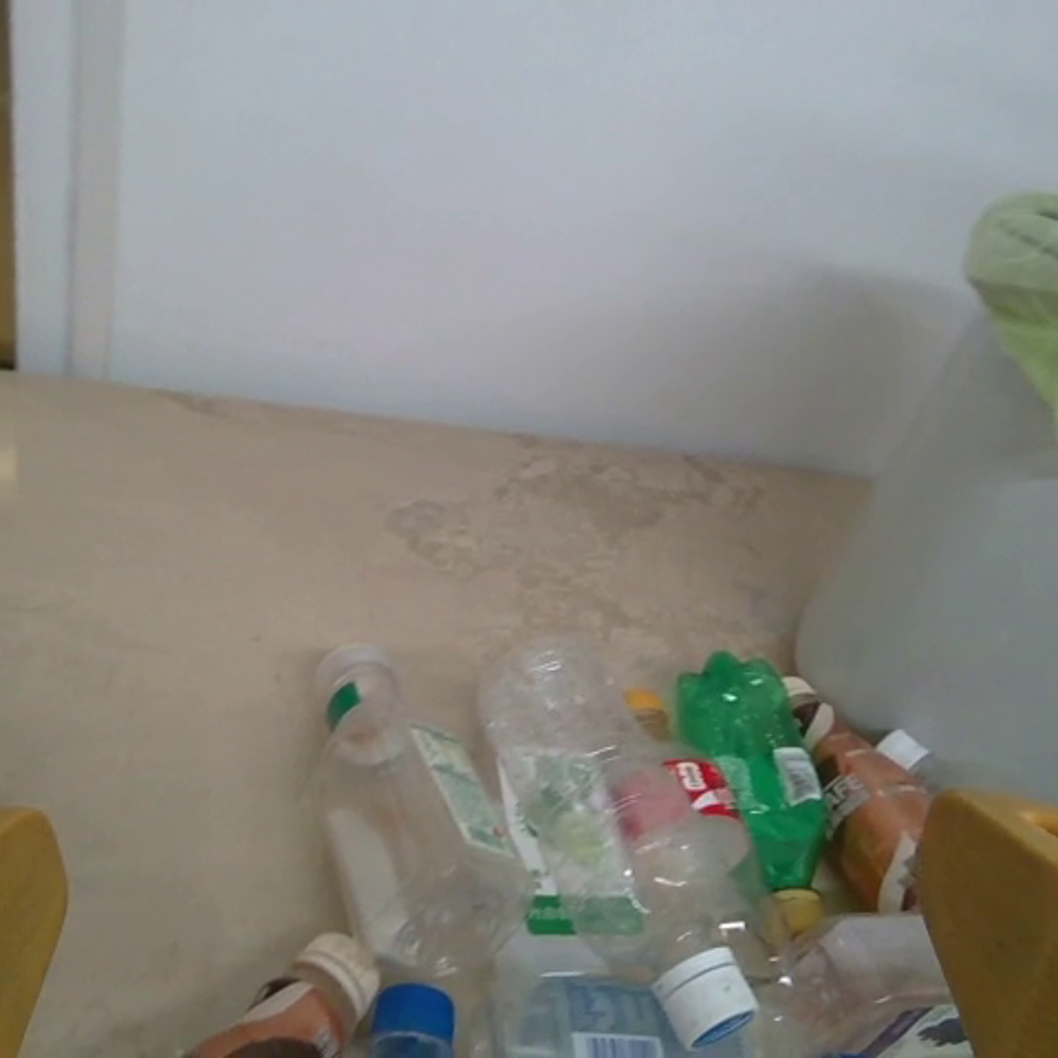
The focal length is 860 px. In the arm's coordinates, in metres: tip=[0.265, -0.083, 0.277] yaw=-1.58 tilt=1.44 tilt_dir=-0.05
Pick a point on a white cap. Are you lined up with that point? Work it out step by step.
White cap: at (706, 997)
Where the gripper would land if it went straight down: below the picture
Error right in the picture ≈ 0.136 m
Error up in the picture ≈ 0.093 m
Picture right, in the arm's axes = (cos(yaw), sin(yaw)) = (cos(-1.58), sin(-1.58)) = (-0.009, -1.000)
Picture up, in the arm's axes = (-sin(yaw), cos(yaw)) = (1.000, -0.009)
Move = error right × picture right + error up × picture up = 0.136 × (-0.009, -1.000) + 0.093 × (1.000, -0.009) = (0.092, -0.137) m
New position = tip + move = (0.265, -0.083) + (0.092, -0.137) = (0.357, -0.220) m
Length of the move = √(0.092² + (-0.137)²) = 0.165 m
Lined up (within 0.02 m)? 0.165 ≥ 0.02, so no
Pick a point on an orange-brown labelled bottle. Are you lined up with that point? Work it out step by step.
Orange-brown labelled bottle: at (876, 803)
Where the gripper would land if it went straight down: below the picture
Error right in the picture ≈ 0.273 m
Error up in the picture ≈ 0.223 m
Picture right, in the arm's axes = (cos(yaw), sin(yaw)) = (cos(-1.58), sin(-1.58)) = (-0.009, -1.000)
Picture up, in the arm's axes = (-sin(yaw), cos(yaw)) = (1.000, -0.009)
Move = error right × picture right + error up × picture up = 0.273 × (-0.009, -1.000) + 0.223 × (1.000, -0.009) = (0.221, -0.275) m
New position = tip + move = (0.265, -0.083) + (0.221, -0.275) = (0.486, -0.358) m
Length of the move = √(0.221² + (-0.275)²) = 0.353 m
Lined up (within 0.02 m)? 0.353 ≥ 0.02, so no
